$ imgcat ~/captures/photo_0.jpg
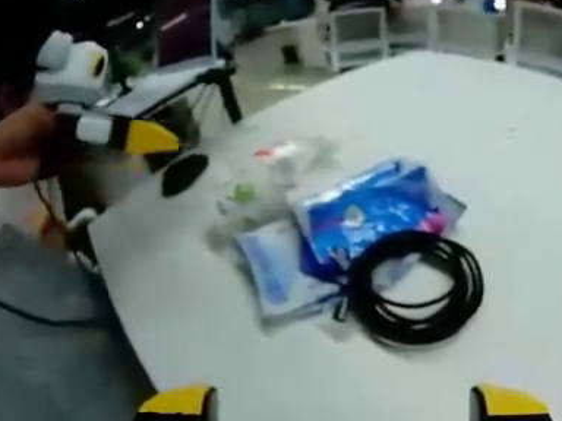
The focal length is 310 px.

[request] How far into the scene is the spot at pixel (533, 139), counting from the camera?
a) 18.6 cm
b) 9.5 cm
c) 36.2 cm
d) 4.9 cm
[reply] c
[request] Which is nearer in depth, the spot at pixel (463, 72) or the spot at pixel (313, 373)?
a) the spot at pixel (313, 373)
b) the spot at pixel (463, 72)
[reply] a
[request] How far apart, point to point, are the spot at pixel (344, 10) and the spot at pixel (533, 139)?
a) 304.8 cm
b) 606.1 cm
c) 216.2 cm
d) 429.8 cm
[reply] c
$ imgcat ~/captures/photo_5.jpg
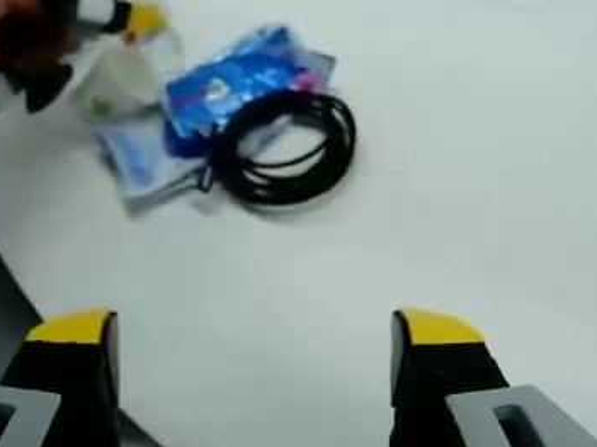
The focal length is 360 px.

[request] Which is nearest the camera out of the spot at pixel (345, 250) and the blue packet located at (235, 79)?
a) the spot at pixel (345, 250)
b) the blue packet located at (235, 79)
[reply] a
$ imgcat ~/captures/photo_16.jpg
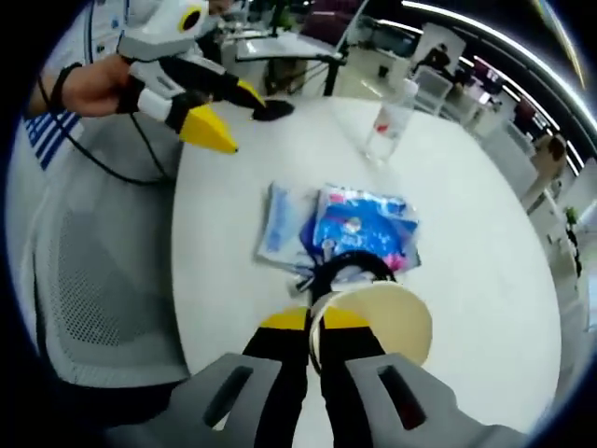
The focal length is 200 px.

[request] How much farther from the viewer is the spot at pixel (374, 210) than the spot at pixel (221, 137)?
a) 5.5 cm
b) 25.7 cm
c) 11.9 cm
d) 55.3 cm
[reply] c
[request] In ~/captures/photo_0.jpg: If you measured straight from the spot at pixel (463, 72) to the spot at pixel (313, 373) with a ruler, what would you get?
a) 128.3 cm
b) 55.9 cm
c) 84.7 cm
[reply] c
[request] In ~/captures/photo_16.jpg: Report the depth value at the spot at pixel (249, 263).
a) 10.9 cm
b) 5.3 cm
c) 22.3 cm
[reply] c
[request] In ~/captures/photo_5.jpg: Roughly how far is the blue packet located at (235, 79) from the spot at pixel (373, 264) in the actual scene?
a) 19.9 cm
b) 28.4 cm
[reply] a
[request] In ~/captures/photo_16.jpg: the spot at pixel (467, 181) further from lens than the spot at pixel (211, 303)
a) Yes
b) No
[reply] a
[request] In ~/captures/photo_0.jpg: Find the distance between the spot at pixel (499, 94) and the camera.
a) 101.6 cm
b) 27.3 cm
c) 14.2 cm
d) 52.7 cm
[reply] d
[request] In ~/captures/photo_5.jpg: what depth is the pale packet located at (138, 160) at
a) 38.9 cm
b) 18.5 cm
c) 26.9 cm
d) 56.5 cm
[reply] c
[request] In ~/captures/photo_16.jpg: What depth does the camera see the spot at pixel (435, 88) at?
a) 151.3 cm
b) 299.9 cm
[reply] a
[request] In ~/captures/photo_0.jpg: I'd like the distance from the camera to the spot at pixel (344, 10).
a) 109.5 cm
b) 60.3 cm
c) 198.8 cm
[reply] c
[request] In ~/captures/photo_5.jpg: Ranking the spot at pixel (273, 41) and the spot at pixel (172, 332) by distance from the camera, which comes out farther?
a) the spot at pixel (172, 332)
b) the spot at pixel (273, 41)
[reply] b
